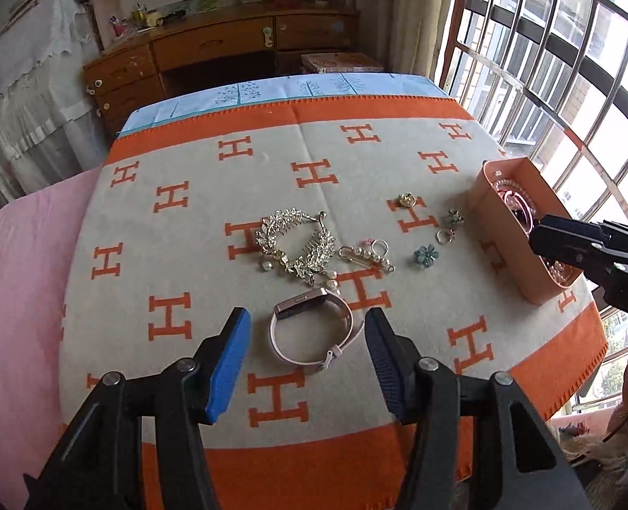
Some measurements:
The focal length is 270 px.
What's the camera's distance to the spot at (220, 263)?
Roughly 9.5 inches.
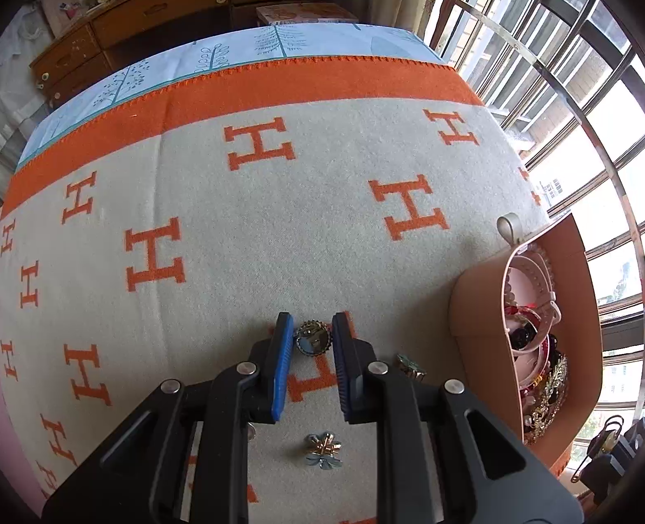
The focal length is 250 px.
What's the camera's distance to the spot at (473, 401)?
Roughly 2.4 inches.
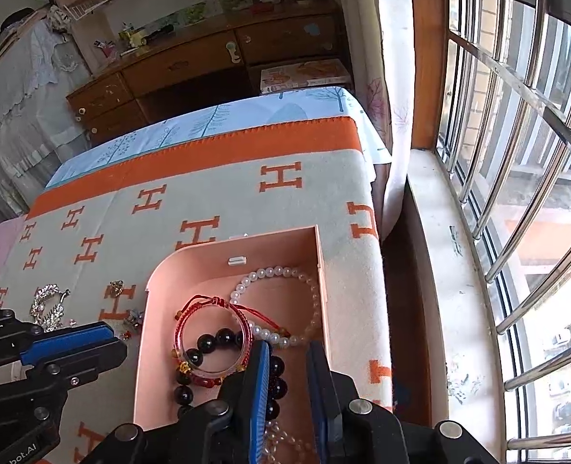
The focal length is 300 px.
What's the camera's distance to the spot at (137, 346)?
Roughly 9.1 inches.
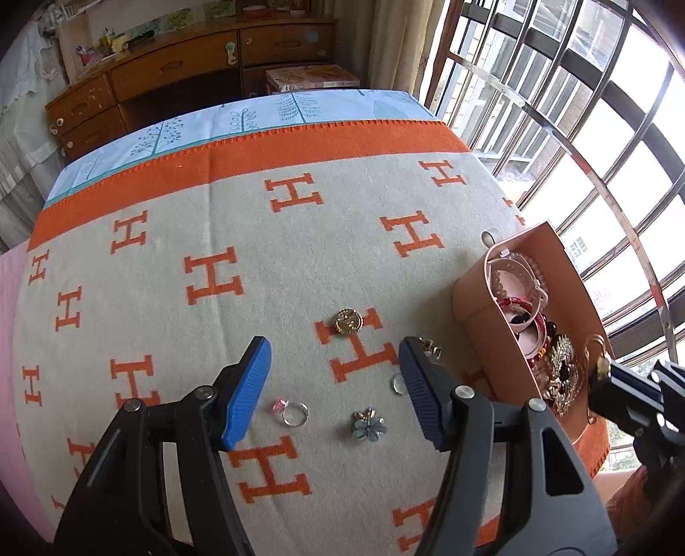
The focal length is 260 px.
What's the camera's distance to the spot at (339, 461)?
Roughly 5.3 inches.
